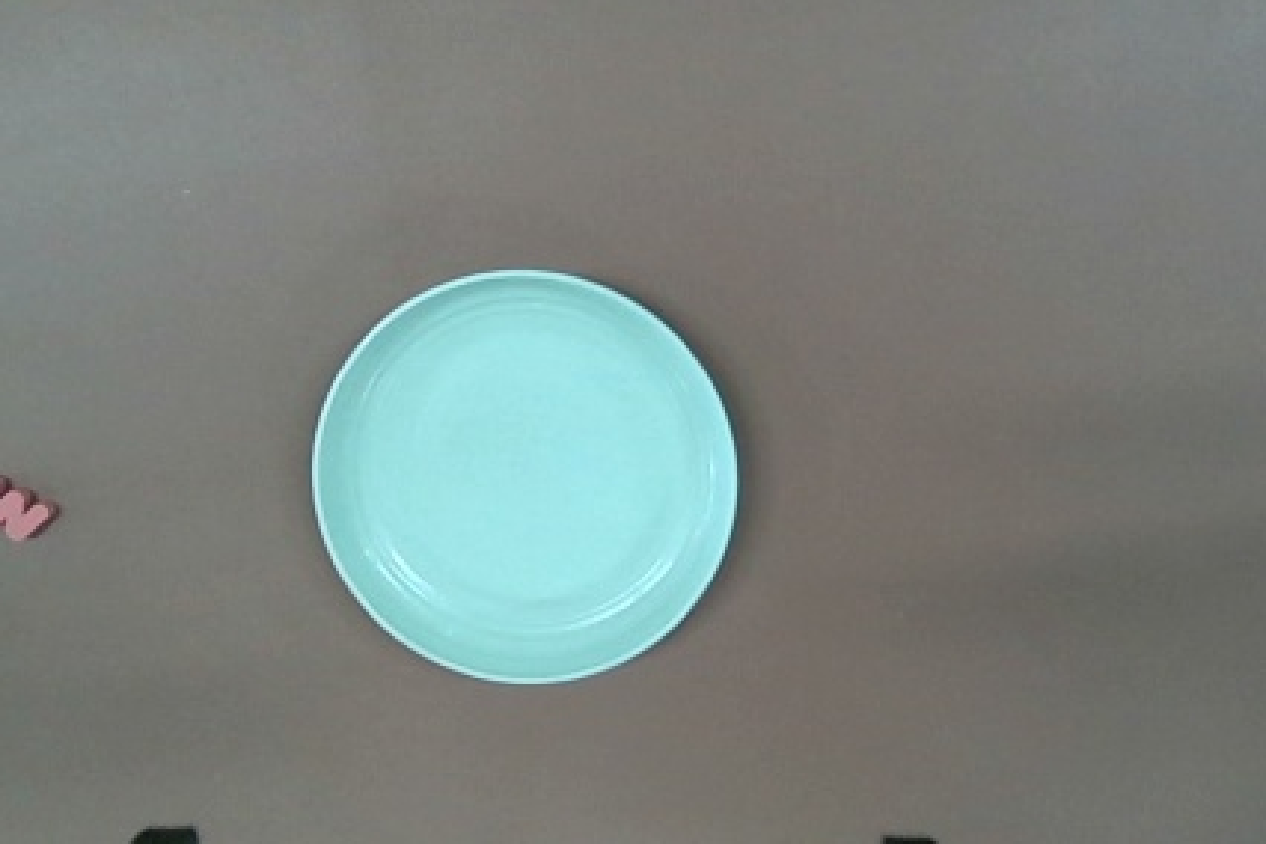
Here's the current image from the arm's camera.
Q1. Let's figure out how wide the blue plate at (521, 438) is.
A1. 19.8 centimeters

